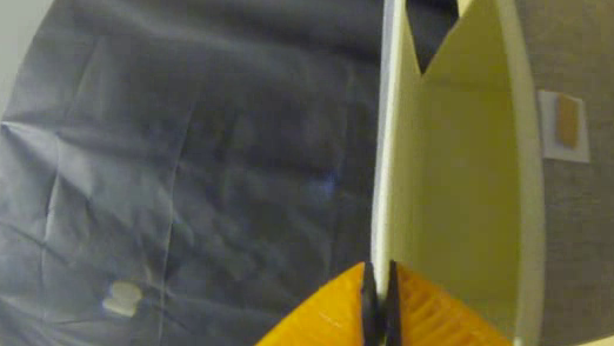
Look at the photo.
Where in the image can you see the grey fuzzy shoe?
Grey fuzzy shoe not visible.
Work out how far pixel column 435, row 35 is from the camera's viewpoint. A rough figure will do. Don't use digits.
Ninety-two centimetres.
